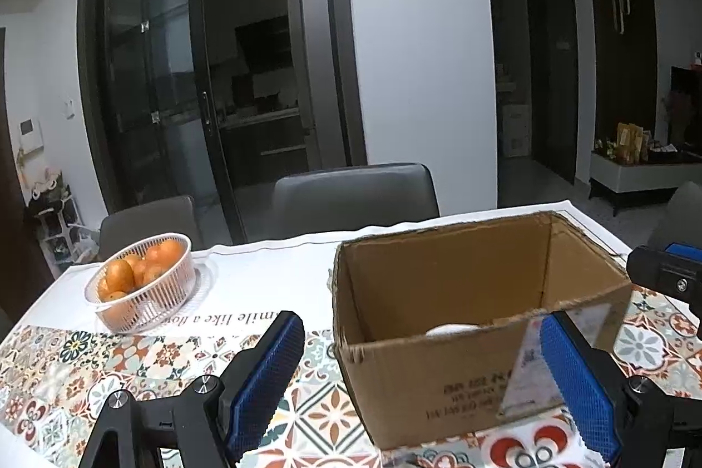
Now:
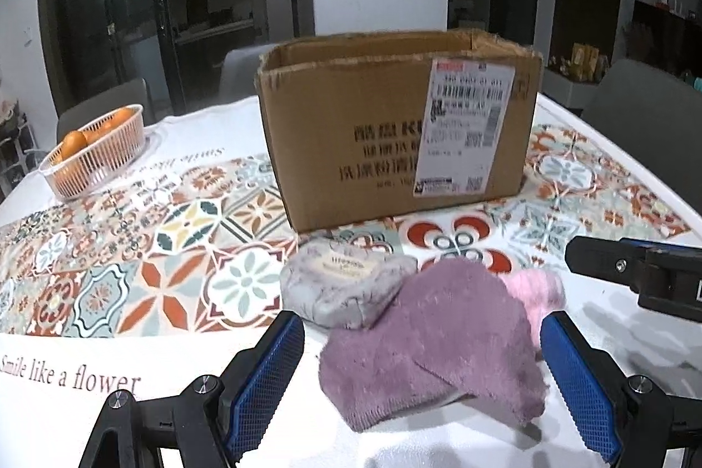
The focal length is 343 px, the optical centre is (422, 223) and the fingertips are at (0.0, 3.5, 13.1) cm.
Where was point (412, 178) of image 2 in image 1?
[497, 407]
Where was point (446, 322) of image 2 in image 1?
out of view
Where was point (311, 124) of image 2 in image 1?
[399, 386]
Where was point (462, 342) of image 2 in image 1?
out of view
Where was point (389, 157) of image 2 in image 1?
[477, 398]
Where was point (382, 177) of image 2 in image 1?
[468, 412]
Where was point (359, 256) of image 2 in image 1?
out of view
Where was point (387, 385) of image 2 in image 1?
out of view
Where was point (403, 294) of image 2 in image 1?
out of view
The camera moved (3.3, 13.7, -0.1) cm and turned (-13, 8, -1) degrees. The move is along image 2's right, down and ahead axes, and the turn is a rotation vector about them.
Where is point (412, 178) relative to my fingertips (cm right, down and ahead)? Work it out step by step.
In image 1: (497, 407)
Lens distortion: too large to triangulate
Estimated depth ≈ 30.0 cm
Right of the camera = (x - centre x) · depth / focal length = (412 - 422) · 30.0 / 343 = -0.9 cm
Down from the camera = (y - centre y) · depth / focal length = (178 - 223) · 30.0 / 343 = -3.9 cm
Offset = (right, down, depth) - fingertips = (-0.9, -3.9, 30.0) - (0.0, 3.5, 13.1) = (-0.9, -7.4, 16.9) cm
Between the fingers? no
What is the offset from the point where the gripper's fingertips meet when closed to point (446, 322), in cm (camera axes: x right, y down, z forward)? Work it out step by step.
In image 1: out of view, so can't triangulate
Estimated depth ≈ 17.9 cm
Right of the camera = (x - centre x) · depth / focal length = (446 - 422) · 17.9 / 343 = 1.3 cm
Down from the camera = (y - centre y) · depth / focal length = (322 - 223) · 17.9 / 343 = 5.2 cm
Offset = (right, down, depth) - fingertips = (1.3, 5.2, 17.9) - (0.0, 3.5, 13.1) = (1.3, 1.7, 4.8) cm
Between the fingers? no
